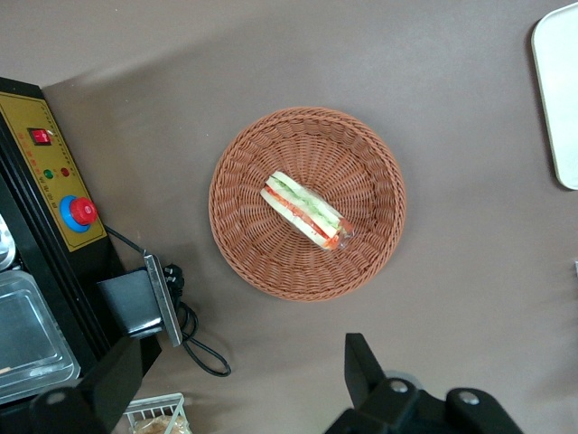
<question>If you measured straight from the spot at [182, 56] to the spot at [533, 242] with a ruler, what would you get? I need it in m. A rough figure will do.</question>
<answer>0.64</answer>
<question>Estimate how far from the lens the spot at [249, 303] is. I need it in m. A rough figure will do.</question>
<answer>0.62</answer>
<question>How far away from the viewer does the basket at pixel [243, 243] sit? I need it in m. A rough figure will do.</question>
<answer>0.57</answer>
